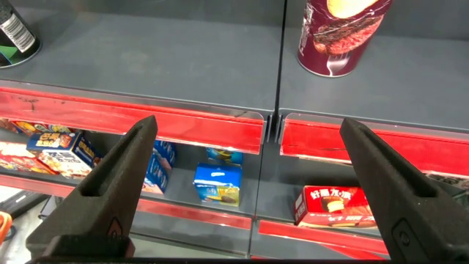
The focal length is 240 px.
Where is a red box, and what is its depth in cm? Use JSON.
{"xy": [337, 206], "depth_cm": 49.4}
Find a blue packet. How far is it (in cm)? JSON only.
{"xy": [218, 183], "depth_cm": 50.9}
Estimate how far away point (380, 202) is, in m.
0.089
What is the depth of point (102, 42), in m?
0.312
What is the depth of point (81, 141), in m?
0.576
